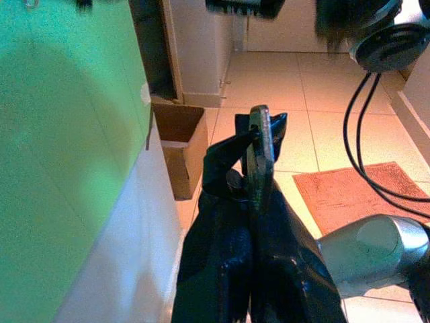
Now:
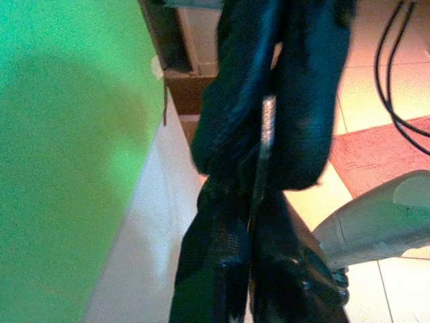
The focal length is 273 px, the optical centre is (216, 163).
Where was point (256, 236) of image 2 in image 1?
on the gripper
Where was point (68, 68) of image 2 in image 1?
[60, 86]
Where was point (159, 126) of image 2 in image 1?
[141, 150]
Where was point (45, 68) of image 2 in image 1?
[38, 84]
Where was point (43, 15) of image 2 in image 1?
[44, 34]
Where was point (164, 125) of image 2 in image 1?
[147, 149]
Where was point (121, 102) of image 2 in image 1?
[107, 123]
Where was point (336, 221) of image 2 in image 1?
hidden
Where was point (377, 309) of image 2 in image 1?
out of view
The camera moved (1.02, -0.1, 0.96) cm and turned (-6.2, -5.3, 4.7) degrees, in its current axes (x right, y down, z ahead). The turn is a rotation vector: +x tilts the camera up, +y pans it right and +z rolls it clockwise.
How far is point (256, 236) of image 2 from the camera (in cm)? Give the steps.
In image 1: it moves with the camera, so can't triangulate
Depth by eye ≈ 6.6 cm
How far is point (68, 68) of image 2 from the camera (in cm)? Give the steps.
In image 1: (60, 86)
Lens distortion: small
Without the rotation = (60, 86) rotated by (6.2, 5.3, -4.7) degrees = (81, 70)
Disparity in x = 81 − 68 = 13 px
Pixels from centre = 81 − 216 = -135 px
Depth = (focal length × move right − pixels from centre × move ahead) / disparity = (273 × 1.02 − (-135) × 0.96) / 13 = (278.46 − (-129.6)) / 13 = 408.06 / 13 = 31.4 cm
